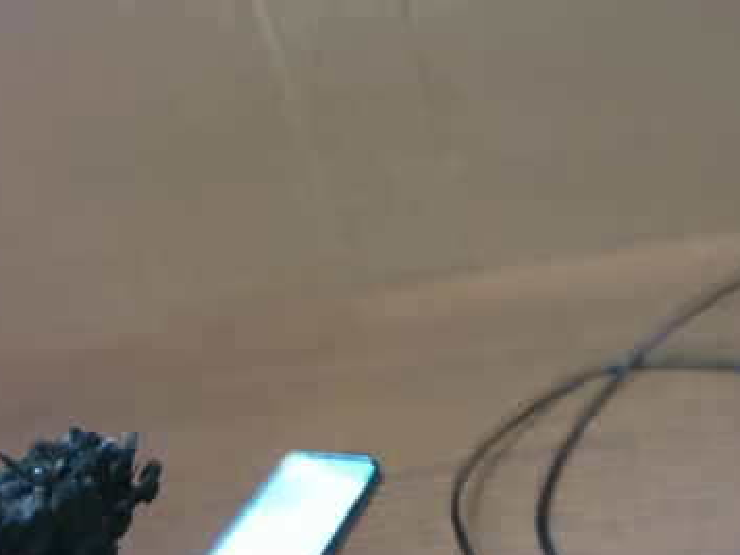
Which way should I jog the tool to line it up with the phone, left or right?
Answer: left
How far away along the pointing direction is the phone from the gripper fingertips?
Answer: 200 mm
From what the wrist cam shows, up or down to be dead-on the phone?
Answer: down
